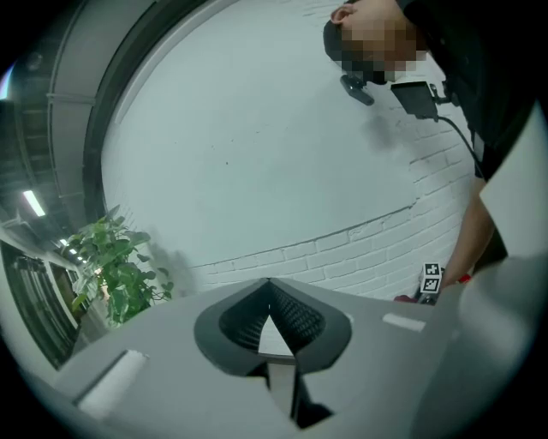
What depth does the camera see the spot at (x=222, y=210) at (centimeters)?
About 51.7 centimeters from the camera.

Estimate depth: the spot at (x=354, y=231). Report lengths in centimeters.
About 40.0 centimeters from the camera.

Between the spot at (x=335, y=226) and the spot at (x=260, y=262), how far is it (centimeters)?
Around 33.4 centimeters.

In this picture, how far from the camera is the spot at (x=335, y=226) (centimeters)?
About 41.4 centimeters.

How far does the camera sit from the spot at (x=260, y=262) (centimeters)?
The camera is 53.7 centimeters from the spot at (x=260, y=262).

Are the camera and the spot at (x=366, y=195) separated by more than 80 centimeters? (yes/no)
no

